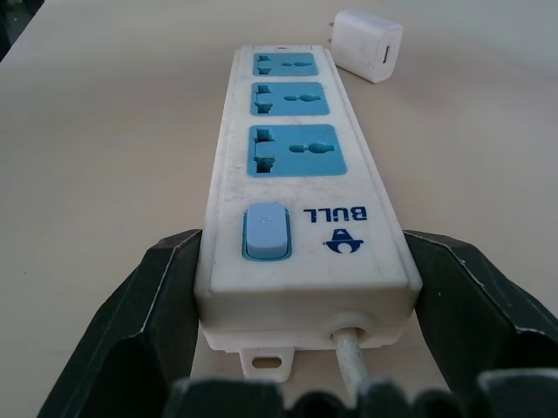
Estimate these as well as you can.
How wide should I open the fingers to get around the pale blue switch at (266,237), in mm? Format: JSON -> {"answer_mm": 10}
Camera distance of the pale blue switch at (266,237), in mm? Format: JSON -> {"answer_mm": 82}
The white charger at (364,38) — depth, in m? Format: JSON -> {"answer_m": 0.215}
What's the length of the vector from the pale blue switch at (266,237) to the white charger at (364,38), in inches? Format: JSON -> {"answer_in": 7.3}
